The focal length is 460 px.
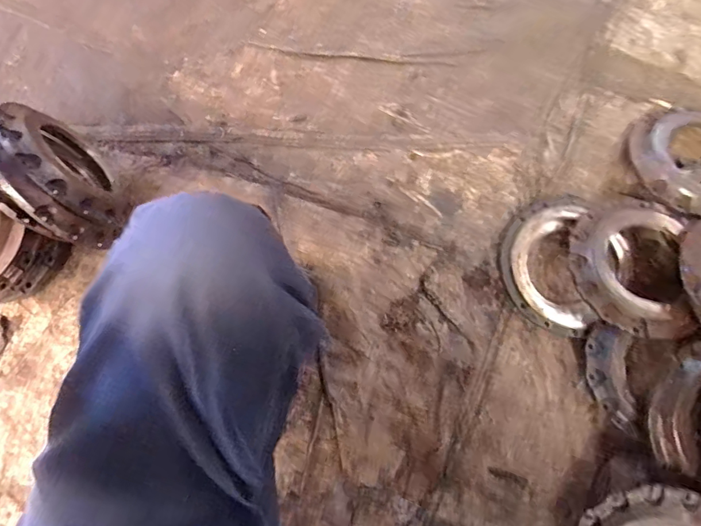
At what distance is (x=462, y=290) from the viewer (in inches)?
28.56

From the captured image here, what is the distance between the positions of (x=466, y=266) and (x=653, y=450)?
0.338 m

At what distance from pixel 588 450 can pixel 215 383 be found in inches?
23.28

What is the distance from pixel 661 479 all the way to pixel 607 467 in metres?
0.067

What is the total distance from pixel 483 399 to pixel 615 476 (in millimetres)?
192

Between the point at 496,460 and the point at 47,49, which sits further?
the point at 47,49

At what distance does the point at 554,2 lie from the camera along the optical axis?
81.2 centimetres

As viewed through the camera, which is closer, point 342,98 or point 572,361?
point 572,361

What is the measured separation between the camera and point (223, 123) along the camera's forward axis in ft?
2.484

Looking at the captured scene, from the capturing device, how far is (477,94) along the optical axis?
78.6cm

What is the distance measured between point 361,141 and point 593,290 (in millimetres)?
419

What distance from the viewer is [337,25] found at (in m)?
0.795

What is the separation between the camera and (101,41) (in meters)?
0.770

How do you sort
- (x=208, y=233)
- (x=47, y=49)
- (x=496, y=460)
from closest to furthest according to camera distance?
(x=208, y=233) < (x=496, y=460) < (x=47, y=49)

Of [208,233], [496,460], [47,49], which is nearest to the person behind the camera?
[208,233]

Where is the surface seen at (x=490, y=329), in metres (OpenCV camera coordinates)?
(0.213, 0.102, 0.717)

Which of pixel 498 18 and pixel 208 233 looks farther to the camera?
pixel 498 18

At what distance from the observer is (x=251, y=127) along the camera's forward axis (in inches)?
29.87

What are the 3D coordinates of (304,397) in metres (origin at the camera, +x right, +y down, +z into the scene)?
(-0.072, 0.205, 0.700)

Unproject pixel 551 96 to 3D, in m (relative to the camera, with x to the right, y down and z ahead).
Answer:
(0.332, -0.275, 0.783)

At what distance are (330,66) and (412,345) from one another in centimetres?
48.3

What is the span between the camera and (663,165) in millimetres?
722

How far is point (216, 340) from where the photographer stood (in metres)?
0.281
